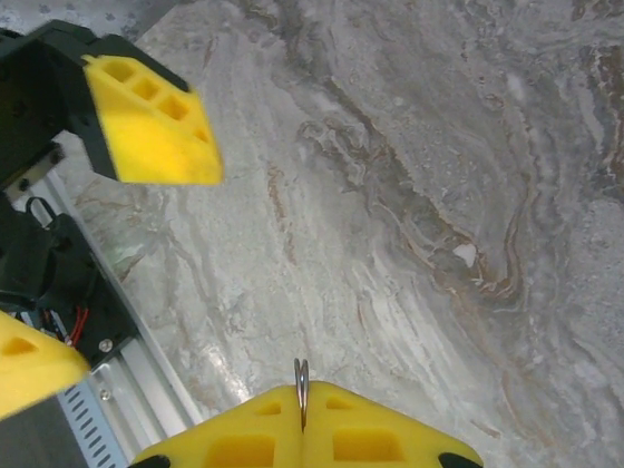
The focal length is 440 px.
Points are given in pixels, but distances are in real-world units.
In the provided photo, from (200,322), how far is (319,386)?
0.387m

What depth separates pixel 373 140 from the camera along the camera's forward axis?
0.462 metres

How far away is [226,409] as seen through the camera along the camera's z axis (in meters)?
0.414

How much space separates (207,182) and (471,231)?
29.8 cm

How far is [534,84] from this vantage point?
435 mm

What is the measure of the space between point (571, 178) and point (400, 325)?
20.3cm

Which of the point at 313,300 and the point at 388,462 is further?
the point at 313,300

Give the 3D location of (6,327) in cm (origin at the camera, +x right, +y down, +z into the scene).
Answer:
(-7.8, 2.4, 10.8)

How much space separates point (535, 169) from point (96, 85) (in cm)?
38.0

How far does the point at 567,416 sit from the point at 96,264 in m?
0.490

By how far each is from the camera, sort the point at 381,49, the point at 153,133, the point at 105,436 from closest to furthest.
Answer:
the point at 153,133 < the point at 105,436 < the point at 381,49

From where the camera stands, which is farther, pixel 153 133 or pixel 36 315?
pixel 36 315

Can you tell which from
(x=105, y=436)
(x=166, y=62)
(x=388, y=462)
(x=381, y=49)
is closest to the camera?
(x=388, y=462)

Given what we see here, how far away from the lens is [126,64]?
167 mm

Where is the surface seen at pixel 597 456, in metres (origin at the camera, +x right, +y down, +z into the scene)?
(0.215, 0.168, 0.329)

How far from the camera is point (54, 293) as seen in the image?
43.6 centimetres

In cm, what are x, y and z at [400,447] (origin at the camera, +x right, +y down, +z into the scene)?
(1.3, 3.2, 6.5)

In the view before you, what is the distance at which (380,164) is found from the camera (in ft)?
1.483

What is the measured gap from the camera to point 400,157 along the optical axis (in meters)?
0.448

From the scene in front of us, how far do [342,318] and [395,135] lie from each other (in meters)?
0.197

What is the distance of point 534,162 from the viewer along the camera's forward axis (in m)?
0.411

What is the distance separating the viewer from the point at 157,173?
185mm

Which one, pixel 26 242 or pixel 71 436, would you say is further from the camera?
pixel 71 436
